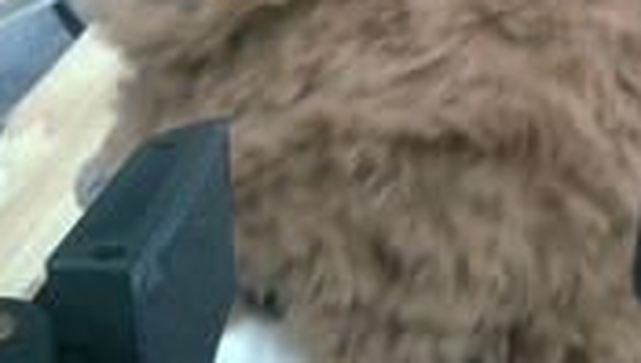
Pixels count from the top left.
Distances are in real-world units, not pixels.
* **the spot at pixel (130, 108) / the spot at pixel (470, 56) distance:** 7 cm
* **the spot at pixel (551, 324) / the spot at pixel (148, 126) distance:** 8 cm
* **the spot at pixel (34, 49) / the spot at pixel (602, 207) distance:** 131 cm
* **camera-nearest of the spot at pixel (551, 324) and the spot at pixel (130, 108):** the spot at pixel (551, 324)
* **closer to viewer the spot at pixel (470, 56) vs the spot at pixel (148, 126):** the spot at pixel (470, 56)
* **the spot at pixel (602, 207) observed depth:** 13 cm
